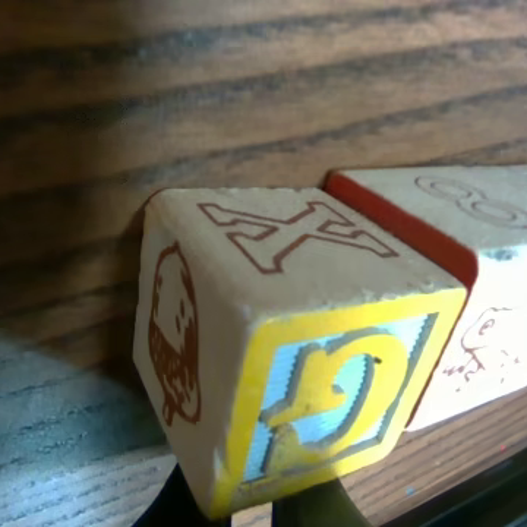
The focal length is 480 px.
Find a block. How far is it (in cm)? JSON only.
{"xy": [296, 314], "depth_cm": 4.6}
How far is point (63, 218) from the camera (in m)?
0.06
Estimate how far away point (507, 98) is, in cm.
8.6
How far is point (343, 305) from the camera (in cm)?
4.8
